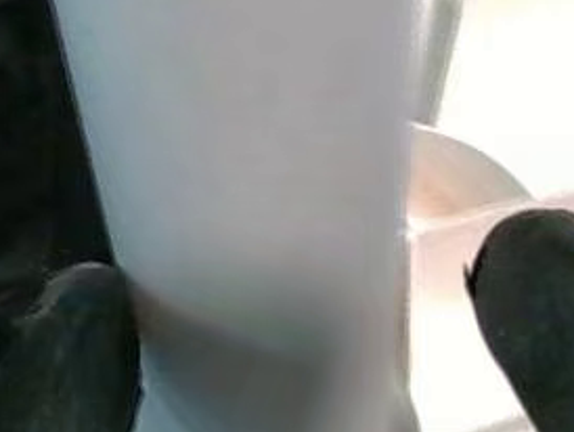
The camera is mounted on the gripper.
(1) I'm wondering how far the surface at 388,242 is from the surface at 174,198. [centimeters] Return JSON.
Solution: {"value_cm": 2.6}
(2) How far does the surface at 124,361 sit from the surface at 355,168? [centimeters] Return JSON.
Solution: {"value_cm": 3.3}
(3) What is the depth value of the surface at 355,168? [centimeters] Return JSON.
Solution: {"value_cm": 8.7}
